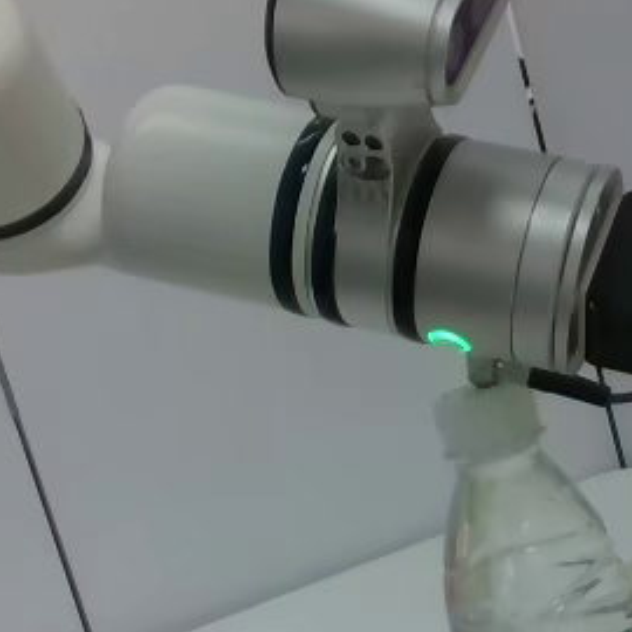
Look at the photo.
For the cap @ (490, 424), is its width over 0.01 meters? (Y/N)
Y.
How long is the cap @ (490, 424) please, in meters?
0.031 meters.
